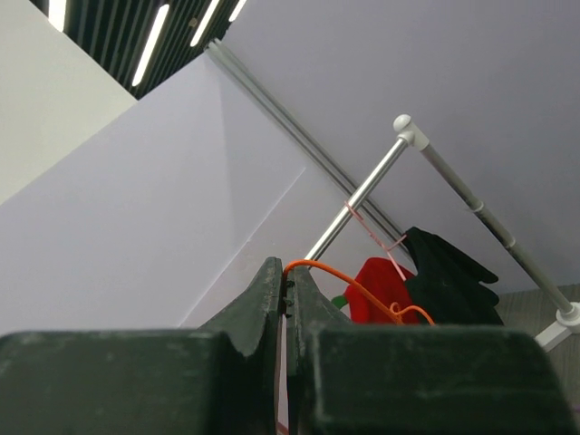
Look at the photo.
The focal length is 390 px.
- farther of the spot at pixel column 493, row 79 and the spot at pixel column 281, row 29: the spot at pixel column 281, row 29
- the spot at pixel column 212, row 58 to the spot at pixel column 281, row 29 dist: 198 millimeters
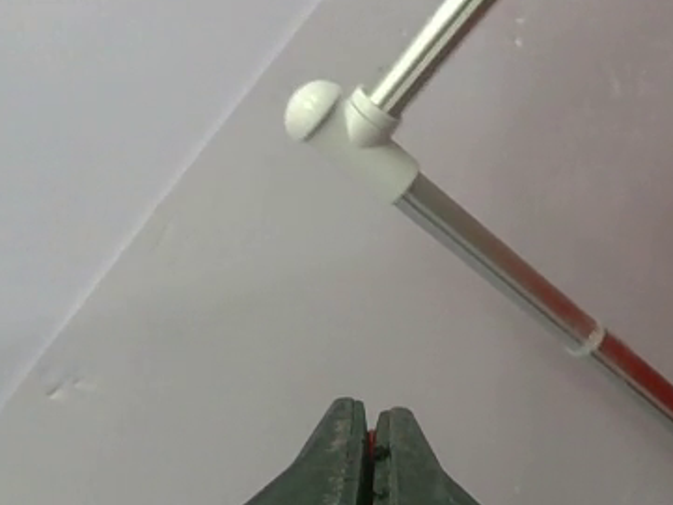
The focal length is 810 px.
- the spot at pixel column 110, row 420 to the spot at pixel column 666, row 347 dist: 425 millimeters
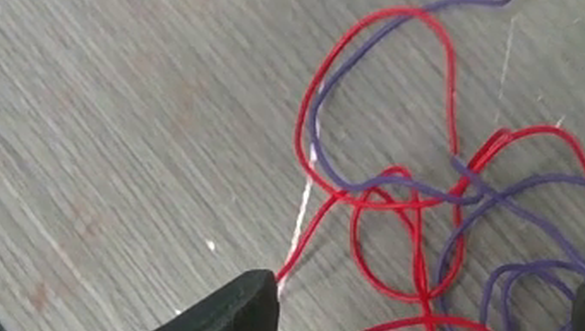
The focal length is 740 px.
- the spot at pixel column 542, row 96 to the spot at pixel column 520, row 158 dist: 20 millimeters
